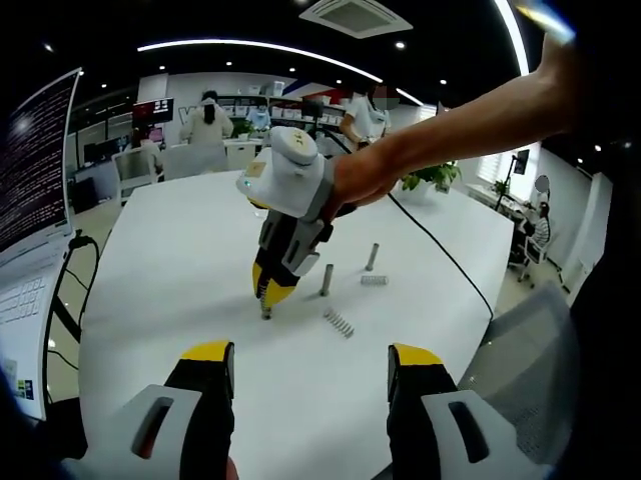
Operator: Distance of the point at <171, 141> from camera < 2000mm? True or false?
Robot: False.
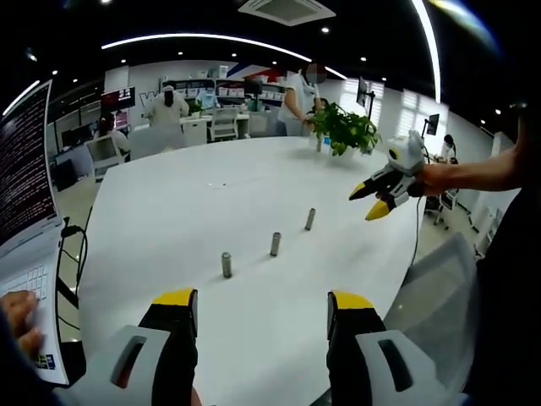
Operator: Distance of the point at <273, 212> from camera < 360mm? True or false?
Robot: False.
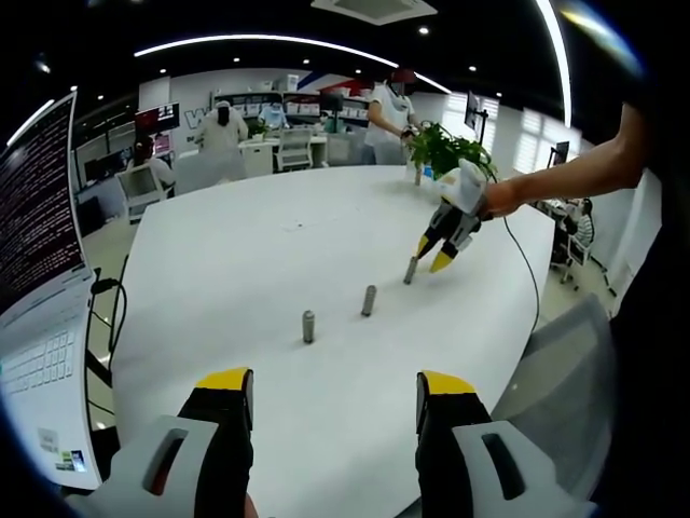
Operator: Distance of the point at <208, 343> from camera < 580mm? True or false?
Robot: True.
